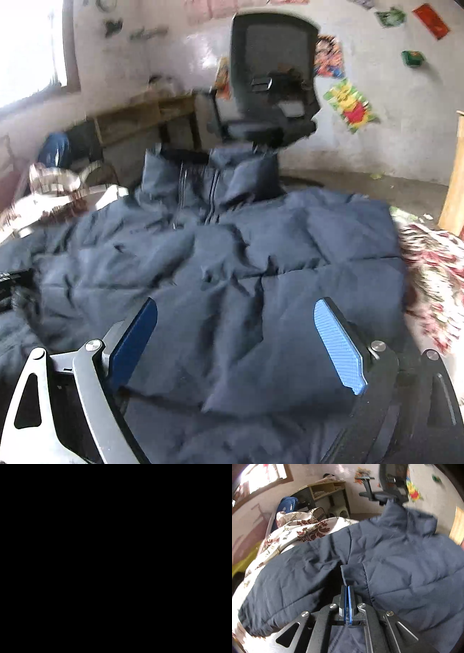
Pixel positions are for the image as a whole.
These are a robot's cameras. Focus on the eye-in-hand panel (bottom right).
At what distance from the camera does the surface at x=355, y=582 appear?
16.8 centimetres
I need the actual distance from the floral sheet located at x=301, y=529 to the surface at x=324, y=490, not the on-screen one.
77.7 centimetres
From this vantage point, how far off is the floral sheet located at x=301, y=529?
29.7 centimetres
Is it the blue bag located at x=287, y=504 or the surface at x=350, y=500 that's closer to the camera?
the blue bag located at x=287, y=504
So how far away from us is the surface at x=324, y=490 in this picture?
69.1 centimetres
